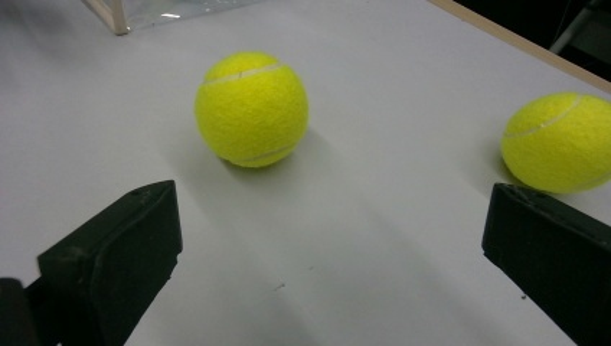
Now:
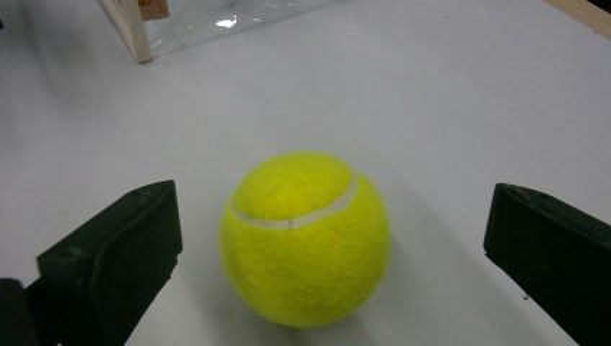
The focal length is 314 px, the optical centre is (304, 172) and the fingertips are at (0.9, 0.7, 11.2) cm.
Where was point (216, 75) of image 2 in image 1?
[181, 43]
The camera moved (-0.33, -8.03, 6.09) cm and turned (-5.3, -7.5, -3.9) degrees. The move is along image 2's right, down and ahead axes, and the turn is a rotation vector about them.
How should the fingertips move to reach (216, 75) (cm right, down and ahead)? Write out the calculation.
Match in image 1: (181, 43)
Lens distortion: small
Corrected for the turn = (181, 43) rotated by (5.3, 7.5, 3.9) degrees = (232, 7)
Parallax in y = 7 − 75 = -68 px
Pixels from centre = 7 − 172 = -165 px
Depth = (focal length × move down − pixels from centre × move ahead) / parallax = (314 × (-8.03) − (-165) × 6.09) / (-68) = (-2521.42 − (-1004.85)) / (-68) = -1516.57 / (-68) = 22.3 cm
Right of the camera = (x − centre x) × depth / focal length = (216 − 304) × 22.3 / 314 = -6.2 cm
Down from the camera = (y − centre y) × depth / focal length = (75 − 172) × 22.3 / 314 = -6.9 cm
From the fingertips = (right, down, depth) − fingertips = (-6.2, -6.9, 22.3) − (0.9, 0.7, 11.2) = (-7.1, -7.6, 11.1) cm
Would the fingertips close on that exact spot? no
